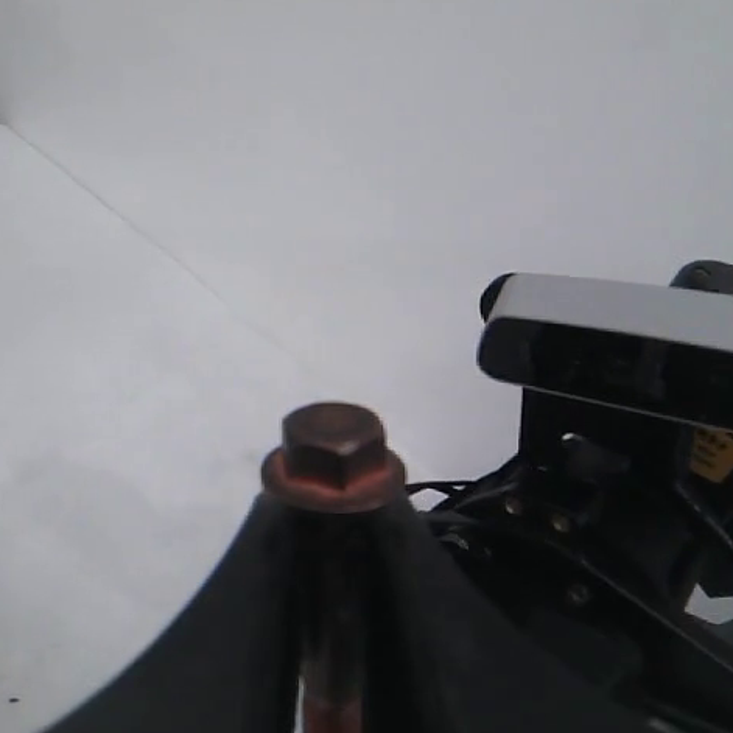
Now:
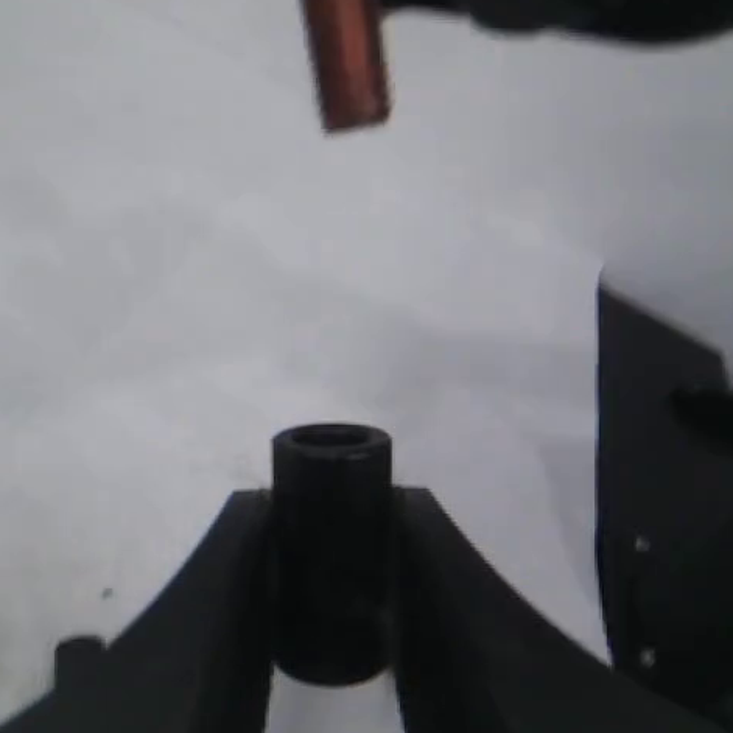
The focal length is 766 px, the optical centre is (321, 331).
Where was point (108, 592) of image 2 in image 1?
[18, 695]
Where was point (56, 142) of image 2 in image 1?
[33, 278]
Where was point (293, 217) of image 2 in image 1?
[221, 381]
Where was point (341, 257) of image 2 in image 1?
[256, 425]
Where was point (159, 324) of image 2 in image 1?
[95, 457]
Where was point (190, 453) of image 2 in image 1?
[105, 580]
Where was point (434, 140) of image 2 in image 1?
[350, 342]
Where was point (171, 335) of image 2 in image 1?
[104, 469]
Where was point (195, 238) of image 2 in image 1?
[136, 386]
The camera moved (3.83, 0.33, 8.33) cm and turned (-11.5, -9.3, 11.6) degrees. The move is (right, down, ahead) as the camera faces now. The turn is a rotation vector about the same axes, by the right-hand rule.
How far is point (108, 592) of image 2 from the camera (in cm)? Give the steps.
Match in image 1: (18, 695)
Lens distortion: small
With the camera's turn undone = (18, 695) rotated by (11.5, 9.3, -11.6) degrees = (225, 546)
Parallax in x = 225 - 108 = 117 px
Pixels from centre = 225 - 321 = -96 px
Depth = (focal length * move right - pixels from centre * move ahead) / parallax = (766 * 3.83 - (-96) * 8.33) / 117 = (2933.78 - (-799.68)) / 117 = 3733.46 / 117 = 31.9 cm
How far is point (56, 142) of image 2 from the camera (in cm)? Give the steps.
Match in image 1: (33, 278)
Lens distortion: small
With the camera's turn undone = (33, 278) rotated by (11.5, 9.3, -11.6) degrees = (142, 173)
Parallax in x = 142 - 56 = 86 px
Pixels from centre = 142 - 321 = -179 px
Depth = (focal length * move right - pixels from centre * move ahead) / parallax = (766 * 3.83 - (-179) * 8.33) / 86 = (2933.78 - (-1491.07)) / 86 = 4424.85 / 86 = 51.5 cm
